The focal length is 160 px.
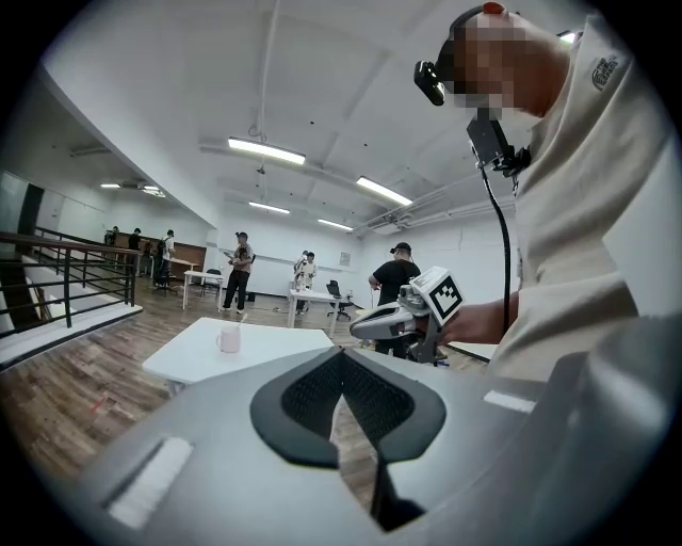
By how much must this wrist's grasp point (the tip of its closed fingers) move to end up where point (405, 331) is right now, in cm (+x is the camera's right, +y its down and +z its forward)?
(9.9, 4.6, 13.3)

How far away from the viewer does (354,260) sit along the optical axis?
667.1 cm

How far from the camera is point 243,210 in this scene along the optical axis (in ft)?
16.791

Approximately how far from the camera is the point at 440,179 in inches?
116.62

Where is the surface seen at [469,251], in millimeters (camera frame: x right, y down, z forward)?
(2716, -401, 2824)

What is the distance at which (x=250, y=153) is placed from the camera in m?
2.769

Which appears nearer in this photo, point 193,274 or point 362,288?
point 193,274

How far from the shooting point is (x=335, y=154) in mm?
2914

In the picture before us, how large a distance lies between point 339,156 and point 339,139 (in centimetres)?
46.9

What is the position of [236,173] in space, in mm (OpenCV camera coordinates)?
(-2807, -2627, 3512)

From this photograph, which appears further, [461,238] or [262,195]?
[262,195]

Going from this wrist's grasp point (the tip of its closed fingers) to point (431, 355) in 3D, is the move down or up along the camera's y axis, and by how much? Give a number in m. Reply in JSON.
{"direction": "down", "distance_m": 0.096}

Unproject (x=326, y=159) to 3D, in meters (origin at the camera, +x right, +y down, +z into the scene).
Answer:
(-0.280, -2.355, 3.009)

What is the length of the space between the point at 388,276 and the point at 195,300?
4.342m

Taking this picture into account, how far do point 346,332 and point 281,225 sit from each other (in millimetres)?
4422

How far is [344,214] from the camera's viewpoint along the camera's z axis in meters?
5.461

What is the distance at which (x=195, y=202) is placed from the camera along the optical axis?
2.955 meters

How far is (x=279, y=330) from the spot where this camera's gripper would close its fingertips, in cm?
101.7

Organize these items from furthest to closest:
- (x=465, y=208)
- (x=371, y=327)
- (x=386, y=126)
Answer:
(x=465, y=208) → (x=386, y=126) → (x=371, y=327)

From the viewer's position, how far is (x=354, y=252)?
667.1cm

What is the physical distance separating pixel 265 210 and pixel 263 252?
153.5cm

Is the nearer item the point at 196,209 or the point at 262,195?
the point at 196,209

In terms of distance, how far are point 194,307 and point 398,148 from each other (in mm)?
5193

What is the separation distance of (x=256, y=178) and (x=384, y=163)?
10.987 feet

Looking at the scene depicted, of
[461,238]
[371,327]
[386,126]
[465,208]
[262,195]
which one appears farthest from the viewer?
[262,195]

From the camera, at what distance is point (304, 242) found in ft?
19.511

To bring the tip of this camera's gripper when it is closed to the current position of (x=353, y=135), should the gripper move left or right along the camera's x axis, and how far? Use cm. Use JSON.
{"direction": "right", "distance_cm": 23.4}
